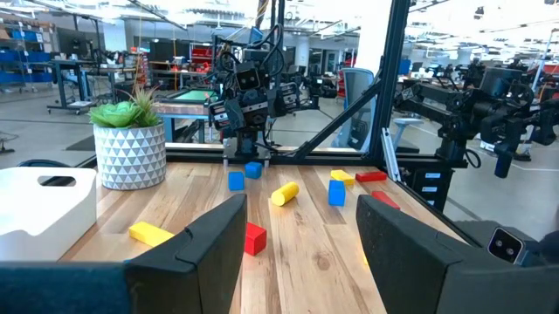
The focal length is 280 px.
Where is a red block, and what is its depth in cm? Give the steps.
Position in the image: (255, 240)
Edges: (254, 255), (257, 226)
Span in pixels = √((257 − 254)² + (255 − 226)²) = 29 px
Real span ≈ 3.9 cm
Distance from the camera = focal length × real span ÷ span in pixels = 280 × 3.9 ÷ 29 = 37.7 cm
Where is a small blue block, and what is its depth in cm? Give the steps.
Position in the image: (336, 188)
Edges: (336, 180), (336, 205)
Span in pixels = 205 − 180 = 25 px
Real span ≈ 5.1 cm
Distance from the camera = focal length × real span ÷ span in pixels = 280 × 5.1 ÷ 25 = 57.1 cm
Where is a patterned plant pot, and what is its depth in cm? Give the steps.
Position in the image: (128, 147)
Edges: (129, 129), (130, 189)
Span in pixels = √((130 − 129)² + (189 − 129)²) = 60 px
Real span ≈ 12.3 cm
Distance from the camera = focal length × real span ÷ span in pixels = 280 × 12.3 ÷ 60 = 57.4 cm
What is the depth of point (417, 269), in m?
0.071
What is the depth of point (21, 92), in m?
5.055
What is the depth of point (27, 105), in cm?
519.6
